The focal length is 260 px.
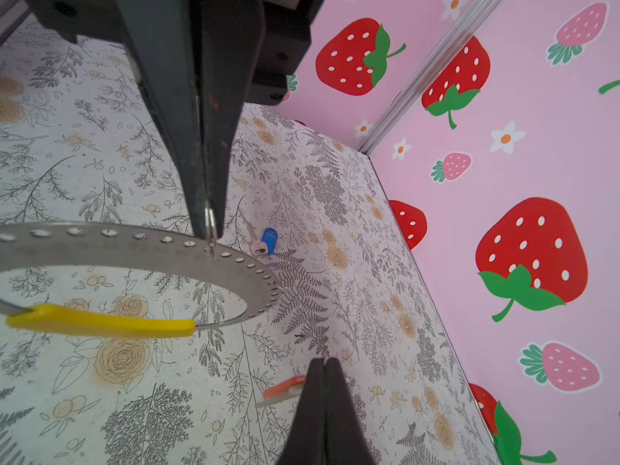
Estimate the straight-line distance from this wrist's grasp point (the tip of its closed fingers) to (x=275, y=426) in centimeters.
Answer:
22.8

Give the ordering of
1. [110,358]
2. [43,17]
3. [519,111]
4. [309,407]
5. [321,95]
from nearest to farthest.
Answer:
[309,407] → [43,17] → [110,358] → [519,111] → [321,95]

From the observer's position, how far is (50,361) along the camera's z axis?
219 millimetres

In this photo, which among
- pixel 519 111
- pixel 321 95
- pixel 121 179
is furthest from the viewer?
pixel 321 95

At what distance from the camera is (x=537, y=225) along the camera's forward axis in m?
0.447

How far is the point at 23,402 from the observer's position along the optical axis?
0.659 feet

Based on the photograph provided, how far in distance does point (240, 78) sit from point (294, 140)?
1.747 feet

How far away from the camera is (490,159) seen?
52.8cm

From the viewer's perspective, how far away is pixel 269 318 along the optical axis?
33.4 centimetres

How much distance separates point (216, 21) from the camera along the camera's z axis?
87mm

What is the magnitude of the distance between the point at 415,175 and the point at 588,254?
0.377 metres

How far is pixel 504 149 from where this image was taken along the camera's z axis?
0.510 meters

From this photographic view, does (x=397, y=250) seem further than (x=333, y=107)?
No

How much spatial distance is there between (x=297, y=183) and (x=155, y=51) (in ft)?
1.441

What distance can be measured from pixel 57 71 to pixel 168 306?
346 mm

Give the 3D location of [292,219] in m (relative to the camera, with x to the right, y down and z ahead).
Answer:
(-0.028, -0.022, 0.457)

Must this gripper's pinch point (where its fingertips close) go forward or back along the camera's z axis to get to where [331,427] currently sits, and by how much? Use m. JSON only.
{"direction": "back", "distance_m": 0.030}

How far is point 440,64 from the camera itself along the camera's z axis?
0.649 metres

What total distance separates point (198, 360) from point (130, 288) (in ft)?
0.314

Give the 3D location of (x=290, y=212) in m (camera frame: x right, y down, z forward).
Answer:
(-0.032, -0.033, 0.462)

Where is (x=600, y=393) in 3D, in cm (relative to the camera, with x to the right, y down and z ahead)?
(42.1, 21.8, 35.7)

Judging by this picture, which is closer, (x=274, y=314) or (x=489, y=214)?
(x=274, y=314)

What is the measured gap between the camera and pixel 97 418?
0.703 feet

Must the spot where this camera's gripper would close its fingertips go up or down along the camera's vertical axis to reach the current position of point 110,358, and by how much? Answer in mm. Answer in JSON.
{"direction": "down", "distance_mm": 53}

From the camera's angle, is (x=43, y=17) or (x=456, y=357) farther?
(x=456, y=357)

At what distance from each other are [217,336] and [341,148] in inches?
22.44

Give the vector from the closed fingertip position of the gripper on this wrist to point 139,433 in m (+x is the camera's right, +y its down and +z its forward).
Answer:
(-0.141, 0.103, 0.127)
